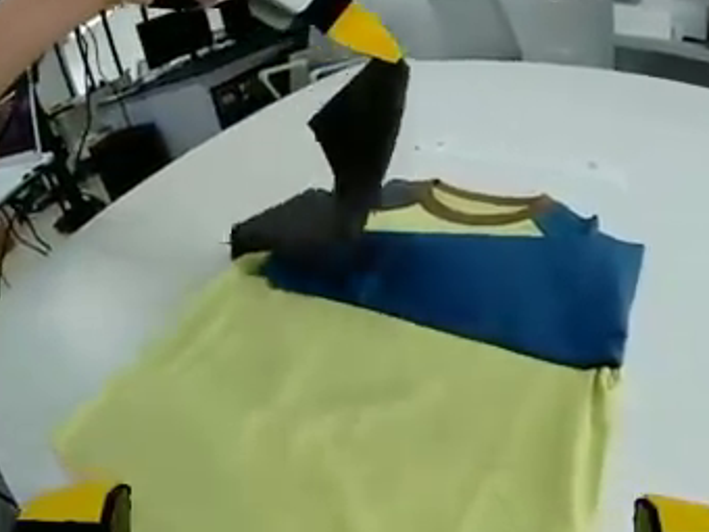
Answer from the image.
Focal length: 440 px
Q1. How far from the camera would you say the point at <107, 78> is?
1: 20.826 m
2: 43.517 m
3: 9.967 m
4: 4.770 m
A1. 4

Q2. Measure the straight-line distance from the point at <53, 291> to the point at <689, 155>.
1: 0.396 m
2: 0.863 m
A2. 2

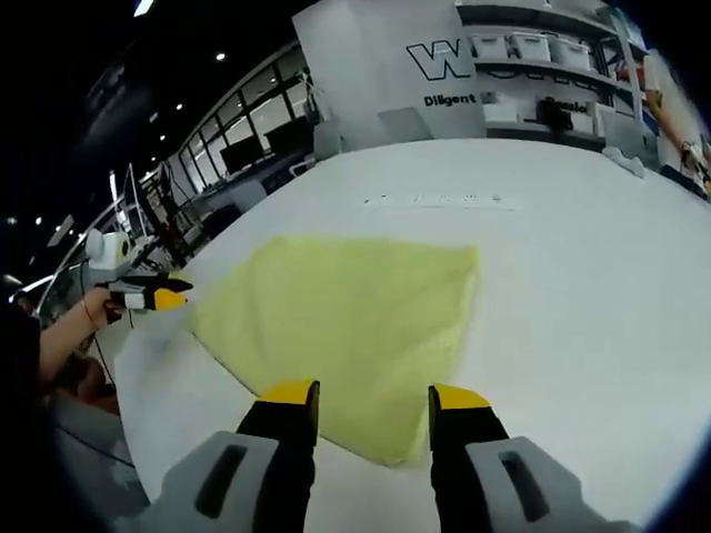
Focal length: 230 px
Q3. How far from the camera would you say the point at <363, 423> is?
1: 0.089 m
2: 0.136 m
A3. 2

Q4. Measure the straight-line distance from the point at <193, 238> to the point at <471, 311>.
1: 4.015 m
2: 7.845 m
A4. 1

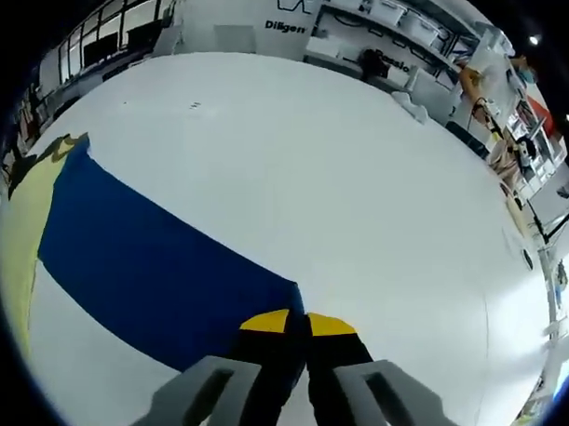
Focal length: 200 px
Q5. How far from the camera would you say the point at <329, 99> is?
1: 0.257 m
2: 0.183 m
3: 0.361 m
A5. 3

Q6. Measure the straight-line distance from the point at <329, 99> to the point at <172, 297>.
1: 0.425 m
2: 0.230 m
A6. 1

